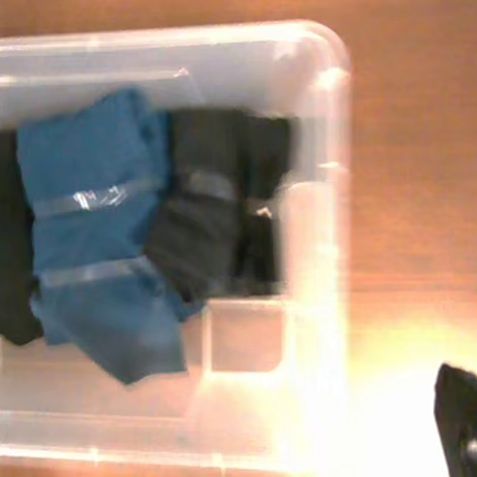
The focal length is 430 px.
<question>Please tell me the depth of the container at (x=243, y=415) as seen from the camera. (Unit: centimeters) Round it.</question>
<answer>35</answer>
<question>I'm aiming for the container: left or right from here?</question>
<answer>right</answer>
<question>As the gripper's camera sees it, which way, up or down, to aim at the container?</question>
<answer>down</answer>
